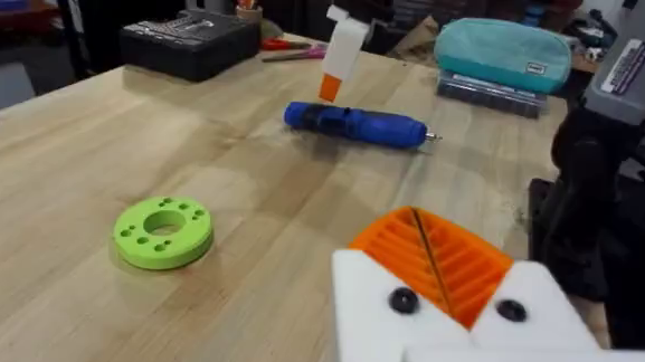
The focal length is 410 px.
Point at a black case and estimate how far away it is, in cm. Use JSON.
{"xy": [189, 45], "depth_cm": 67.7}
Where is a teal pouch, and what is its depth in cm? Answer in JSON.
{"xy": [501, 50], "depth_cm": 72.8}
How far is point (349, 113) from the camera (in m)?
0.578
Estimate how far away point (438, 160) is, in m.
0.581
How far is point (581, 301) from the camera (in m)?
0.387
